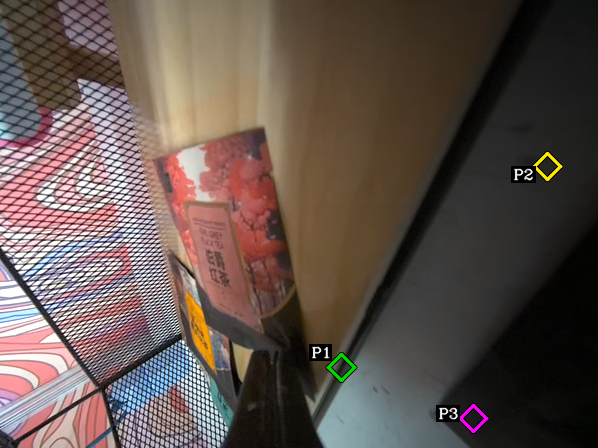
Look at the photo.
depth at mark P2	51 mm
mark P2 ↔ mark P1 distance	93 mm
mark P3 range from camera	74 mm
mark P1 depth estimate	109 mm
